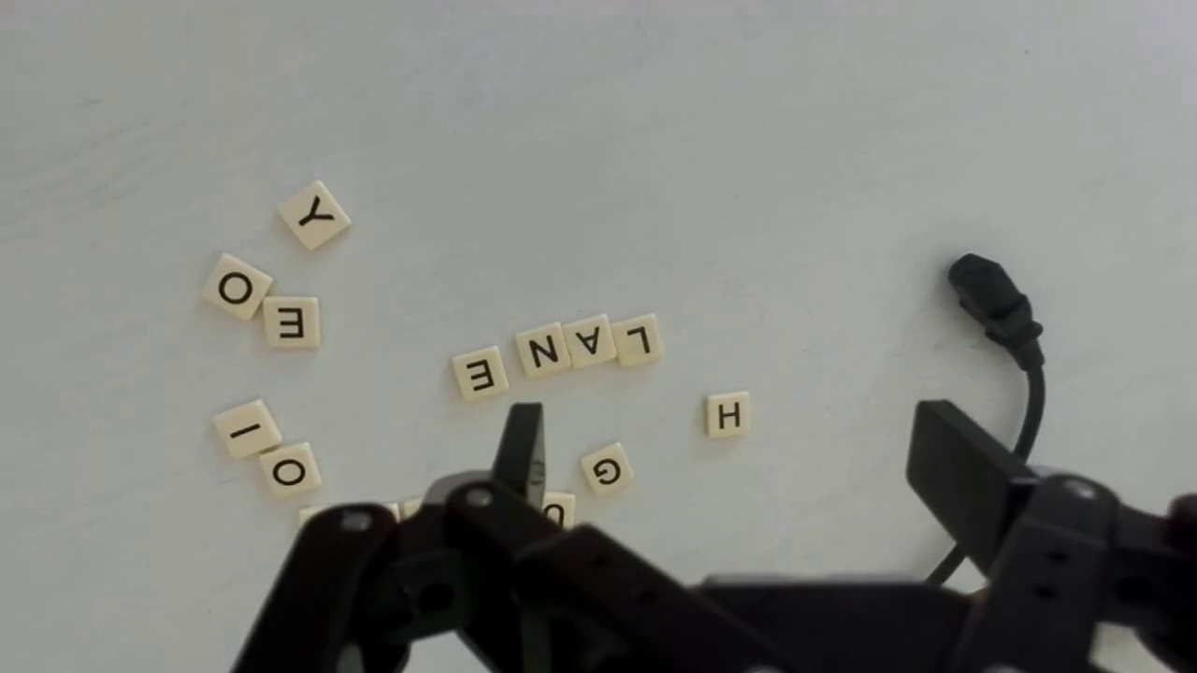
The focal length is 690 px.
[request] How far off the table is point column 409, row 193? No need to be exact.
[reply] 0.00 m
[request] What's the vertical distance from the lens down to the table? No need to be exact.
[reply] 0.27 m
